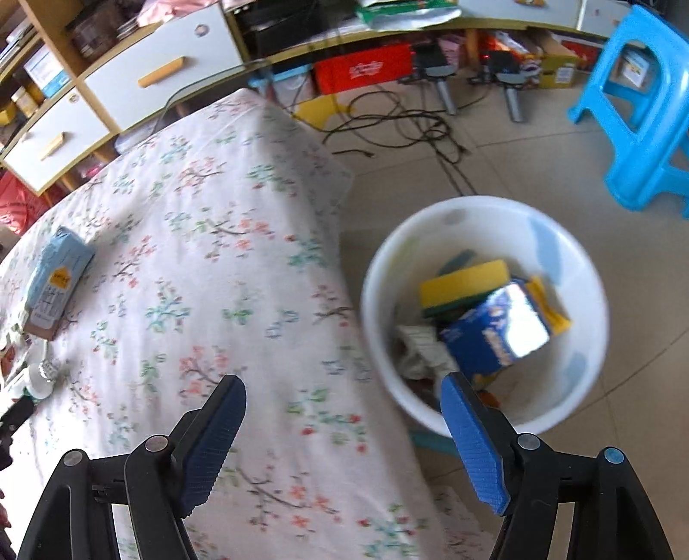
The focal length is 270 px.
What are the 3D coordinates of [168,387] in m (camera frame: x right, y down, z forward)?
(-0.139, 0.077, 0.202)

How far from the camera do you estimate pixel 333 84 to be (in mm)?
732

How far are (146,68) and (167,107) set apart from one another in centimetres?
13.4

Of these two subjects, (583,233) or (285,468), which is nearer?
(285,468)

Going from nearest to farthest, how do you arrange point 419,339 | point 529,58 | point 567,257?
point 567,257, point 419,339, point 529,58

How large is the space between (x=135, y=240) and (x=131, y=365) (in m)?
0.138

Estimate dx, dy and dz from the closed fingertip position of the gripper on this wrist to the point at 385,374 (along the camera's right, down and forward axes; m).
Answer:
(0.026, 0.020, 0.066)

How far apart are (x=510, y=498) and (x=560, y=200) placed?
70.3 cm

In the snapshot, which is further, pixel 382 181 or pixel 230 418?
pixel 382 181

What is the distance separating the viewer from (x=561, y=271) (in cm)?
22.5

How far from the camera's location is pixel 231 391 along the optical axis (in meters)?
0.095

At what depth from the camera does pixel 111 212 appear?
0.300 metres

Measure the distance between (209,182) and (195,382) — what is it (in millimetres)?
198

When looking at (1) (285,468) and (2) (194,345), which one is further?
(2) (194,345)

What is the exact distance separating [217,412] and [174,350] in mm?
162

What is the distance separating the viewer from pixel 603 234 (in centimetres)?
48.9

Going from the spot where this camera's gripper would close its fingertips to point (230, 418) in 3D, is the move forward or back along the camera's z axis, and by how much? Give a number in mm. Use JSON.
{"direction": "back", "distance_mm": 39}

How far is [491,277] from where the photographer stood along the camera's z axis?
10.37 inches

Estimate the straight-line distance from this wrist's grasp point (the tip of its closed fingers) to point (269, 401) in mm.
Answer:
87

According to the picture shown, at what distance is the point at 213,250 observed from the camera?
0.243 m

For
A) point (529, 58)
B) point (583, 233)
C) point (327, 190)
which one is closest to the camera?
point (327, 190)

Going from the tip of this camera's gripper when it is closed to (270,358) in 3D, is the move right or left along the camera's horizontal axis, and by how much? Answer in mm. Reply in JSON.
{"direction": "left", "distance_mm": 52}

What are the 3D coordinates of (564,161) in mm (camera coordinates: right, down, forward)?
(558, -325, 575)

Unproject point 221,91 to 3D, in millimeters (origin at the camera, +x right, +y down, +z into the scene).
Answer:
(-321, -519, 627)

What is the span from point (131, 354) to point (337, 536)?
222mm

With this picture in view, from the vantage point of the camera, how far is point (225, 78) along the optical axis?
579 mm

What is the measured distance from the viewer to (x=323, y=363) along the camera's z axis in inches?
7.62
